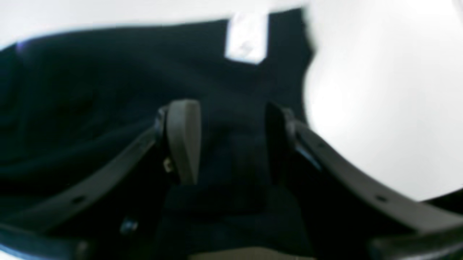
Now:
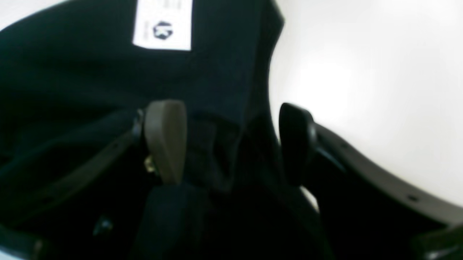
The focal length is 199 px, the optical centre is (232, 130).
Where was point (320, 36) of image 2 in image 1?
[327, 18]
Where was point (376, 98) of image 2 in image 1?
[365, 59]
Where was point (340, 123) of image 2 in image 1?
[342, 74]
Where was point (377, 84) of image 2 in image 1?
[366, 51]
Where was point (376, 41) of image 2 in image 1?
[364, 24]
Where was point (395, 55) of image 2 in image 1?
[377, 33]
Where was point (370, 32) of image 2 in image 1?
[360, 18]
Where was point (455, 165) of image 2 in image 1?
[420, 106]
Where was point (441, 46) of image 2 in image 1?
[406, 29]
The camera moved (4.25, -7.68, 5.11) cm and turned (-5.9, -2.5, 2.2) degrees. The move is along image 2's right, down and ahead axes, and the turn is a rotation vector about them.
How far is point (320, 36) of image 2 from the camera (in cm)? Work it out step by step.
Same point in image 1: (327, 18)
Lens distortion: small
Without the rotation = (327, 18) rotated by (5.9, 2.5, -2.2) degrees = (340, -18)
Shift in y = -18 - 36 = -54 px
Pixels from centre = -18 - 130 = -148 px
Depth = (focal length * move down - pixels from centre * move ahead) / shift = (199 * (-7.68) - (-148) * 5.11) / (-54) = (-1528.32 - (-756.28)) / (-54) = -772.04 / (-54) = 14.3 cm
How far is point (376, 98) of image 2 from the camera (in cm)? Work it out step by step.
Same point in image 1: (365, 59)
Lens distortion: small
Without the rotation = (365, 59) rotated by (5.9, 2.5, -2.2) degrees = (381, 26)
Shift in y = 26 - 98 = -72 px
Pixels from centre = 26 - 130 = -104 px
Depth = (focal length * move down - pixels from centre * move ahead) / shift = (199 * (-7.68) - (-104) * 5.11) / (-72) = (-1528.32 - (-531.44)) / (-72) = -996.88 / (-72) = 13.8 cm
